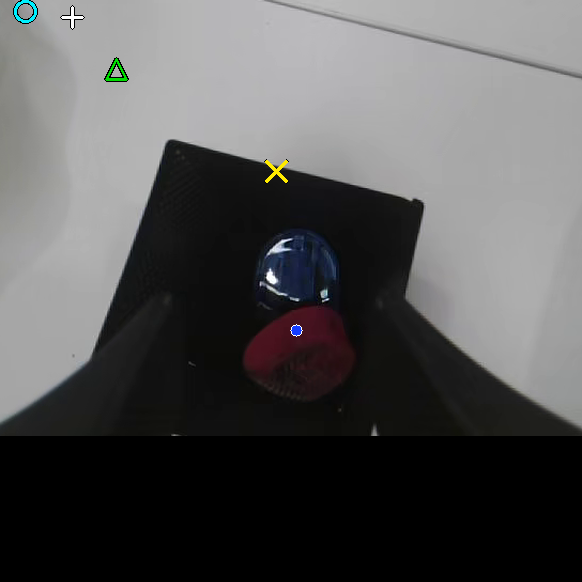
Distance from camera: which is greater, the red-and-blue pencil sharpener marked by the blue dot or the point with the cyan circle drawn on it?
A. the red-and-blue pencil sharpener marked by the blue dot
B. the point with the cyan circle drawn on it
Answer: B
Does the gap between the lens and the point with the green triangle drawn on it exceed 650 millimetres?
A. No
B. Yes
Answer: A
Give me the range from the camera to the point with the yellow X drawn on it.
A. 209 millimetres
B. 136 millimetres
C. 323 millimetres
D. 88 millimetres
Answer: B
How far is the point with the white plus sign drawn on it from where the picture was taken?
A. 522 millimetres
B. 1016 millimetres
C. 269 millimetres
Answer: C
